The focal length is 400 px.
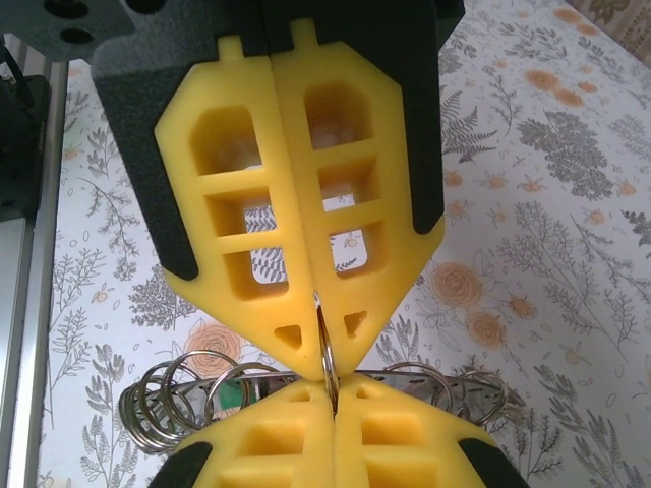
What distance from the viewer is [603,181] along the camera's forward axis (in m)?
0.395

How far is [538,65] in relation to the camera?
1.649 ft

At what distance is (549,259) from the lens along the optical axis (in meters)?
0.340

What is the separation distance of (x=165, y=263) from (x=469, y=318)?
281mm

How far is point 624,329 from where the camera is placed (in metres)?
0.307

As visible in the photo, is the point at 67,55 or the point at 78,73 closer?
the point at 67,55

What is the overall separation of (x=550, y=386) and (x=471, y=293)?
8.5 centimetres

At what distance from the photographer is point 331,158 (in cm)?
6.5

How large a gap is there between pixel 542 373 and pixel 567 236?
5.36 inches

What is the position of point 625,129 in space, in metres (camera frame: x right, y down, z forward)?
(0.333, -0.128, 0.440)

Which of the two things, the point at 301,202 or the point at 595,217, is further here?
the point at 595,217

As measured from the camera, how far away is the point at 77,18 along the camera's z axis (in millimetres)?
72

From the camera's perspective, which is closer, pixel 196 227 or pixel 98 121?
pixel 196 227

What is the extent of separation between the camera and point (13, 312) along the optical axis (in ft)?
0.971

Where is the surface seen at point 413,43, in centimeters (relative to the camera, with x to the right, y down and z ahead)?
(1.3, -3.1, 6.0)

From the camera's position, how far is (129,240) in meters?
0.334

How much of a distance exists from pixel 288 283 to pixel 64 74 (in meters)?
0.526

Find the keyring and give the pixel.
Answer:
(328, 362)
